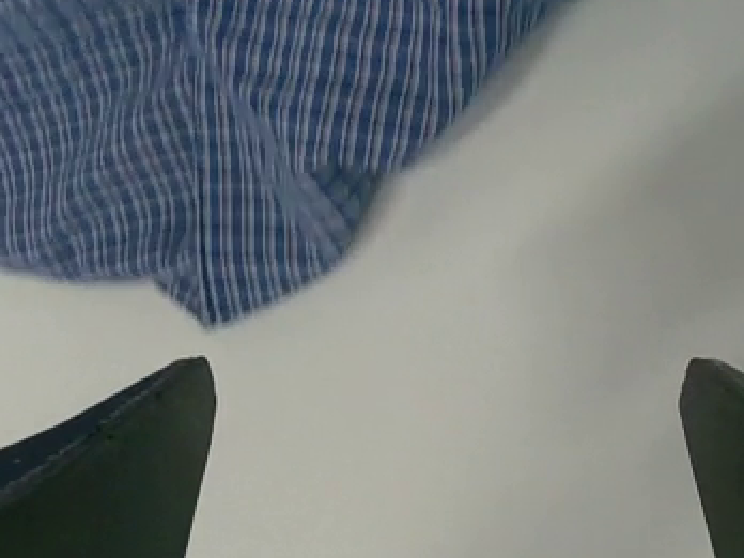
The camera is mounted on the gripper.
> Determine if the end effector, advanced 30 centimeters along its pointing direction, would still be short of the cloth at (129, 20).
no
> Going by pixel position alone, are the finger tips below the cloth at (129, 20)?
Yes.
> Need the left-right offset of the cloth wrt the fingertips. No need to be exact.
Maybe 11 centimeters to the left.
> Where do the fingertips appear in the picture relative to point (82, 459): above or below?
In the picture, the fingertips are above point (82, 459).
